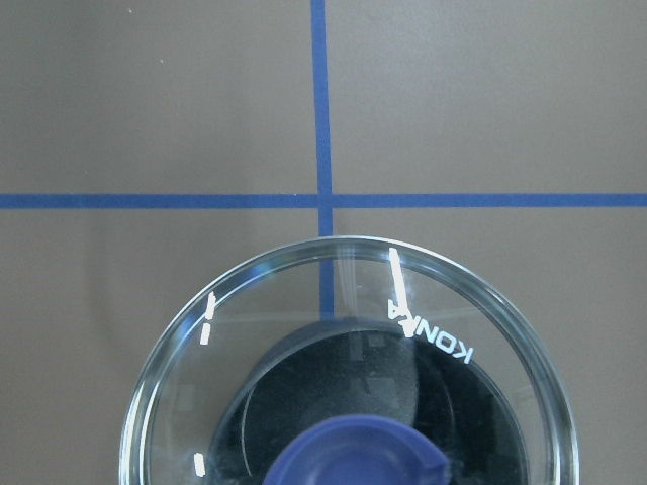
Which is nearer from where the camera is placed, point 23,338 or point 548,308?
point 23,338

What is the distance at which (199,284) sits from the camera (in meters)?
0.33

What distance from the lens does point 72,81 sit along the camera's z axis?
0.32 metres

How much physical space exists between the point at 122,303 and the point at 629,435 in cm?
38.1

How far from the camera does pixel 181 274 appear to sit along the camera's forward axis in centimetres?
32.4

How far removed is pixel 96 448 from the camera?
0.32m

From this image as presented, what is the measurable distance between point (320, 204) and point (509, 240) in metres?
0.14

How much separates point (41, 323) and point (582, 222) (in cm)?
39.1

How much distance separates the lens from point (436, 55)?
0.34m

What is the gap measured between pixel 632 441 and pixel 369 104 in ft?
1.04

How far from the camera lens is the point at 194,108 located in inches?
12.87

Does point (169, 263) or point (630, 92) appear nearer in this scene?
point (169, 263)

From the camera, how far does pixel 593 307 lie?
1.144 ft

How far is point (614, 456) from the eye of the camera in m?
0.35

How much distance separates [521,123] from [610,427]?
0.24m

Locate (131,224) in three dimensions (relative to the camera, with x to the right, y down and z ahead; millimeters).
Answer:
(-131, -13, 322)

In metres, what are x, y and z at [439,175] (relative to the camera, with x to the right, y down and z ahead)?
(0.084, -0.050, 0.341)

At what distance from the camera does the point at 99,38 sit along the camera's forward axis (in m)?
0.32

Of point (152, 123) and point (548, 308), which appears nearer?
point (152, 123)

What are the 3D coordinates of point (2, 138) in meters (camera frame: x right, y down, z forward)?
(-0.217, -0.071, 0.316)

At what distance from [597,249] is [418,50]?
0.20 meters
